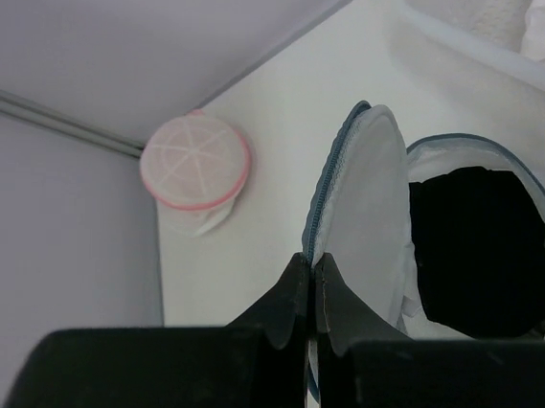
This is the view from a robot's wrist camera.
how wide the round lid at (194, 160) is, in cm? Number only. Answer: 15.6
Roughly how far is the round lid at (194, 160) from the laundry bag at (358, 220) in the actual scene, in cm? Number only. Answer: 41.9
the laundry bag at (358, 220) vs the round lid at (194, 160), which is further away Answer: round lid
